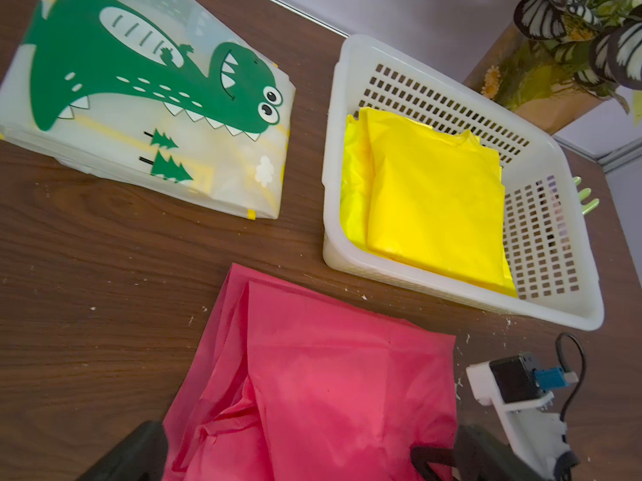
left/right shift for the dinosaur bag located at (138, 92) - 16 centimeters left
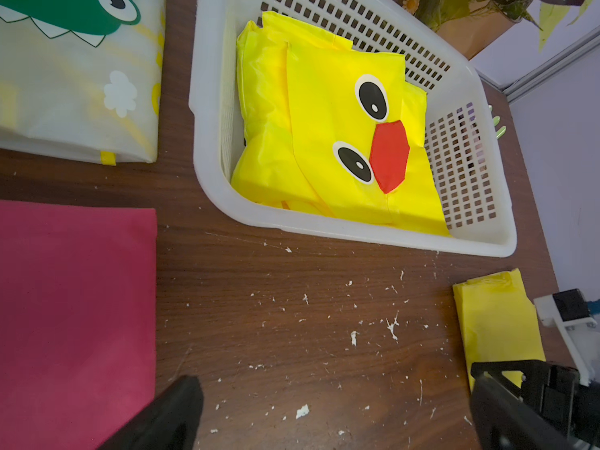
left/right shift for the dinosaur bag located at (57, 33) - 19 centimeters left
